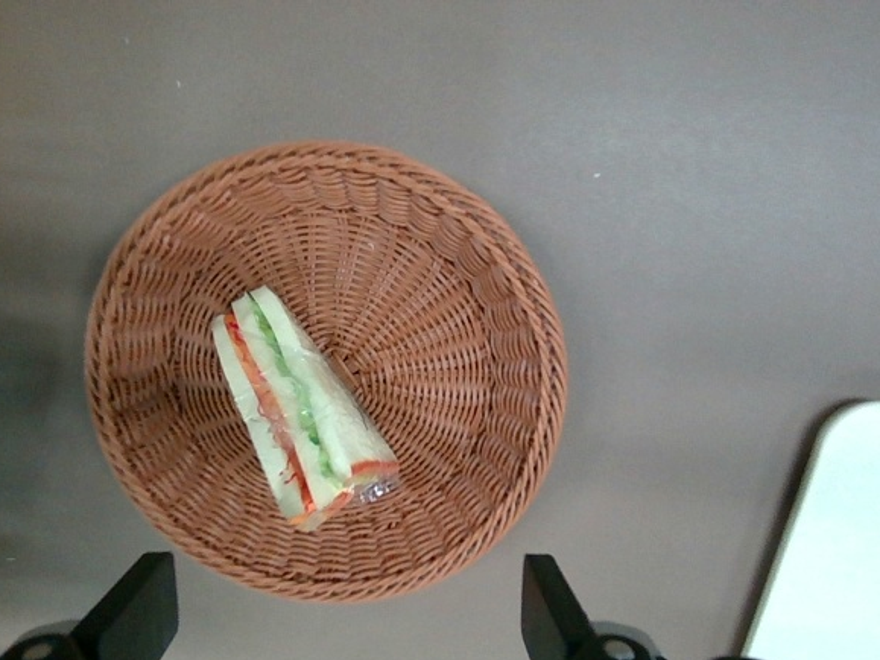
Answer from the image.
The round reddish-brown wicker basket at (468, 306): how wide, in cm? 29.3cm
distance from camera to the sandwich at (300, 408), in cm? 32.2cm
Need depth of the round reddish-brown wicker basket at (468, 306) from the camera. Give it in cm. 38.3cm
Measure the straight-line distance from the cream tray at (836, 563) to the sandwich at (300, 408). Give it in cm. 41.8cm
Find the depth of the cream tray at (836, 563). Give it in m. 0.439m
